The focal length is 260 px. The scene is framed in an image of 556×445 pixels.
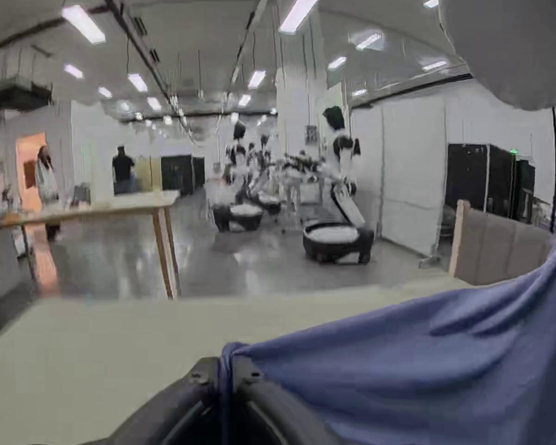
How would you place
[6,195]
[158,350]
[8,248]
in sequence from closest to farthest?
[158,350], [8,248], [6,195]

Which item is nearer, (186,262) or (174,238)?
(186,262)

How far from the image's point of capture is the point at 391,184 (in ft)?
10.529

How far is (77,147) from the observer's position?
5185mm

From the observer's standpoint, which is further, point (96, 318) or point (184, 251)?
point (184, 251)

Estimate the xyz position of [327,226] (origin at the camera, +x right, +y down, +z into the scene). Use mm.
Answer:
(514, 33, 2704)

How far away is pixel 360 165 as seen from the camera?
3.834 metres

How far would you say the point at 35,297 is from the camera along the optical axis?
156.5 centimetres

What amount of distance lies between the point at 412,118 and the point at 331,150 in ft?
3.932

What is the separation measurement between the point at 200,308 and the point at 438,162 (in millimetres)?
2722

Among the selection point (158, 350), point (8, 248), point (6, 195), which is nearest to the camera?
point (158, 350)

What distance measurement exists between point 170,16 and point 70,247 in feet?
19.800

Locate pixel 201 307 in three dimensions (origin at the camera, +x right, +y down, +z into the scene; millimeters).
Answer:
(-273, 311, 894)

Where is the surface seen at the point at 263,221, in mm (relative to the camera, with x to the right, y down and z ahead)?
(-236, -17, 4452)

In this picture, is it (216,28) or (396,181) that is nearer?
(396,181)

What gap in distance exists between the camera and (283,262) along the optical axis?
8.882 ft

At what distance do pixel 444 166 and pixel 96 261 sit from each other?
402.3 centimetres

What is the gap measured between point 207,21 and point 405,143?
5.924 meters

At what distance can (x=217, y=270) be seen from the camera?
2.457 m

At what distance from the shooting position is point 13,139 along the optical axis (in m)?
4.341

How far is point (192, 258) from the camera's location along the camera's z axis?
2.778 meters

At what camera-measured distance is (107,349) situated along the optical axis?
594 millimetres

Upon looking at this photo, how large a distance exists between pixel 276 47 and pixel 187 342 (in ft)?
21.050
